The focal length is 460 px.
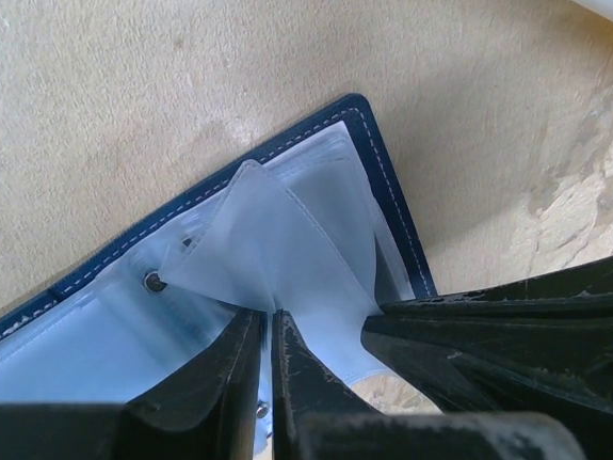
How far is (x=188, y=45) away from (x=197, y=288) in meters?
0.07

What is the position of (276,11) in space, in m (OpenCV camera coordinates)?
(-0.008, -0.056, 0.119)

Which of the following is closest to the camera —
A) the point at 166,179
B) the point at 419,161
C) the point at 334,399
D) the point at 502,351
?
the point at 334,399

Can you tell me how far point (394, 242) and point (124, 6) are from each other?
0.11 m

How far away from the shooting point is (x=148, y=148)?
0.394 feet

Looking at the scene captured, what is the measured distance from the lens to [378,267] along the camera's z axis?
15.4cm

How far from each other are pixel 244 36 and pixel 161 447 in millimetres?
103

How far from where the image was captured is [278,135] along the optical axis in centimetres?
13.2

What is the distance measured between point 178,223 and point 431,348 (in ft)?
0.25

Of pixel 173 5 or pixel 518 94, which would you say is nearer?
pixel 173 5

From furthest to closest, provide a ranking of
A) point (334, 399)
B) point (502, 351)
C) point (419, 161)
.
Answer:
point (419, 161), point (502, 351), point (334, 399)

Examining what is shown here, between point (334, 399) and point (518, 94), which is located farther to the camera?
point (518, 94)

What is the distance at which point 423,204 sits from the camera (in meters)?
0.16

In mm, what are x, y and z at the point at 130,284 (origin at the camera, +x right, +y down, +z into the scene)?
(-49, 15, 126)

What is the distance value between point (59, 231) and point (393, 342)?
0.320 feet

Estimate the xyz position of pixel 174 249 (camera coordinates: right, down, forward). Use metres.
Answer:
(-0.038, 0.006, 0.129)

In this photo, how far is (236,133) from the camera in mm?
127

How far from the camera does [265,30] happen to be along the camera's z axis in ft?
0.39

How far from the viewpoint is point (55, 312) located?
12.0 cm

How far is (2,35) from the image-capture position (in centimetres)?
9.8

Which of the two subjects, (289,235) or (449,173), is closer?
(289,235)

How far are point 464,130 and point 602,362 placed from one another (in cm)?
9.4

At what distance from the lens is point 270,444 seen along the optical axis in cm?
18.3
